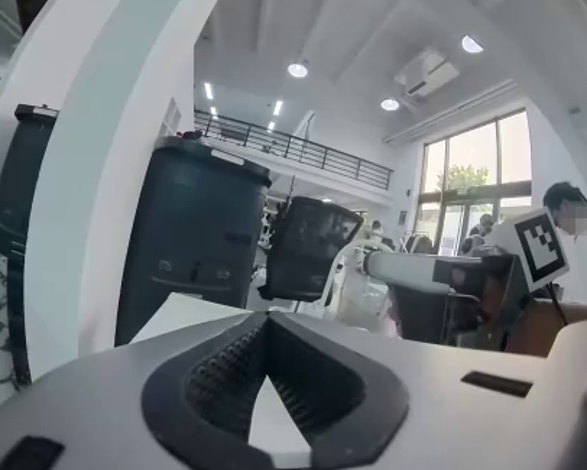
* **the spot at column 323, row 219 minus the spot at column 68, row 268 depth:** 82 cm
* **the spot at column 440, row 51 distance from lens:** 327 cm
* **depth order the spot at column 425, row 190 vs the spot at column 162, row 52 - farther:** the spot at column 425, row 190
